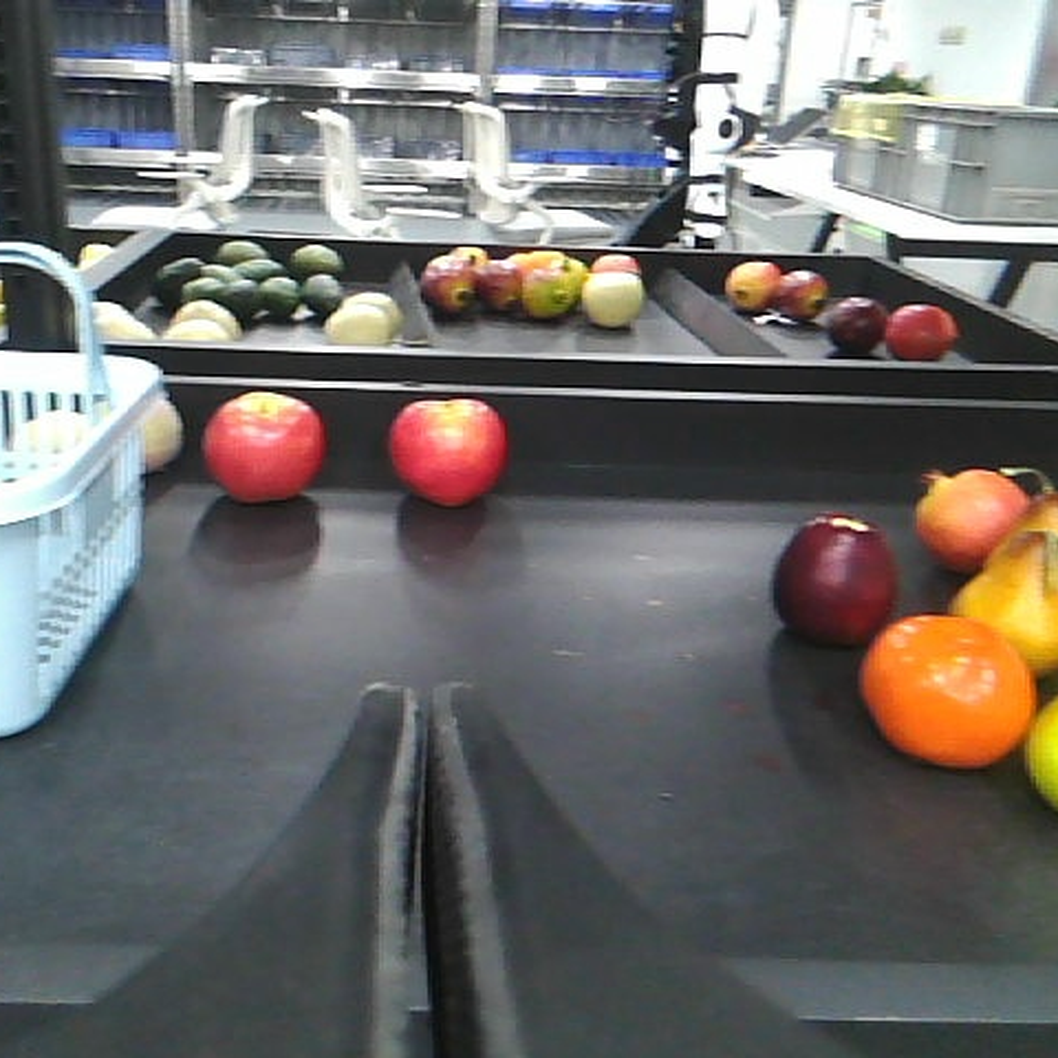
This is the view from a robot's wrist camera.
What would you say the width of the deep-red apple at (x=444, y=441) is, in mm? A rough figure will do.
97 millimetres, roughly.

